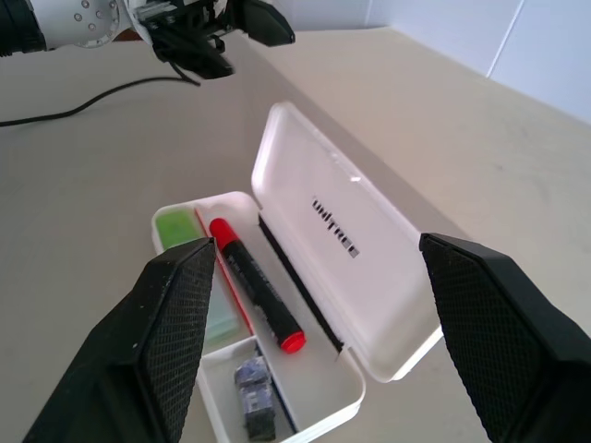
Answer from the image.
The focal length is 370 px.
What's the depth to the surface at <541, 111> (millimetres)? Looks like 591 millimeters.
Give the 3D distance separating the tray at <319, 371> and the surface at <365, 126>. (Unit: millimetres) I'd say 344 millimeters.
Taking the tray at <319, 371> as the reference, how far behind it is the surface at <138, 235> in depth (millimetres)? The surface at <138, 235> sits 71 millimeters further back.
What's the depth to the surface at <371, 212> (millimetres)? Approximately 204 millimeters.
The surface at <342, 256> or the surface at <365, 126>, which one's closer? The surface at <342, 256> is closest.
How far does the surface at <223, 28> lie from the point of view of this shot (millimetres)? About 286 millimeters.
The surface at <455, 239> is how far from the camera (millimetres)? Looks like 92 millimeters.
